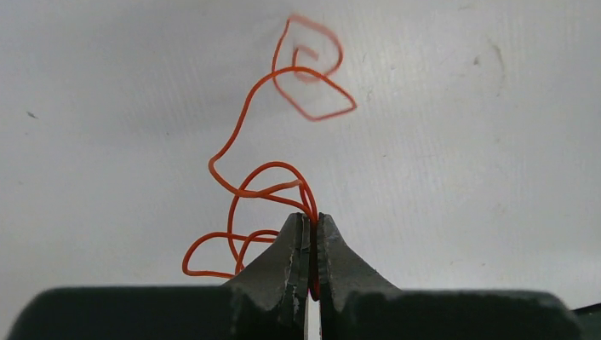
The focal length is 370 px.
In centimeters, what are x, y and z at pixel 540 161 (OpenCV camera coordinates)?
(18.1, -0.7, 27.6)

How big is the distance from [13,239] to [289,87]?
0.236 metres

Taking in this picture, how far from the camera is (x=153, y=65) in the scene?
0.252m

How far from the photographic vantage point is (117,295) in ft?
0.117

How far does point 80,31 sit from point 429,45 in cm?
22.7

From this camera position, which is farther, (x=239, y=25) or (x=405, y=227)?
(x=405, y=227)

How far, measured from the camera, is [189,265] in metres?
0.296

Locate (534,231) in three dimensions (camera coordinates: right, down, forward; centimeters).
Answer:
(18.8, 4.9, 29.3)

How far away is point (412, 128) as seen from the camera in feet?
0.875

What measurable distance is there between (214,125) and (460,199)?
19.1 cm

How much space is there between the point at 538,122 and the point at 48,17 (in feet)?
1.114

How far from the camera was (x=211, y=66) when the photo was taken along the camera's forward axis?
9.95 inches

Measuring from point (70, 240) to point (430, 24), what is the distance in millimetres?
302

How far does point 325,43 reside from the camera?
0.818ft

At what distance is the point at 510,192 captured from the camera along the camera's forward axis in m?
0.283

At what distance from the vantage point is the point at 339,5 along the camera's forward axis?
24.3cm

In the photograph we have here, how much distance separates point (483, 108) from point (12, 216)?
0.350m

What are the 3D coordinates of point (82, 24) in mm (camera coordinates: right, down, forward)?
(-139, -93, 245)

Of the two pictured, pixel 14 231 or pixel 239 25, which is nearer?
pixel 239 25

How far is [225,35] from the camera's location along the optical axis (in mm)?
247

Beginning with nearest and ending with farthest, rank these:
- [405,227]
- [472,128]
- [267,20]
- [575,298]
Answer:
[267,20], [472,128], [405,227], [575,298]

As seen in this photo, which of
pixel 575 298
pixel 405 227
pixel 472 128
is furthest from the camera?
pixel 575 298

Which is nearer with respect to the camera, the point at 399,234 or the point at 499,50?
the point at 499,50
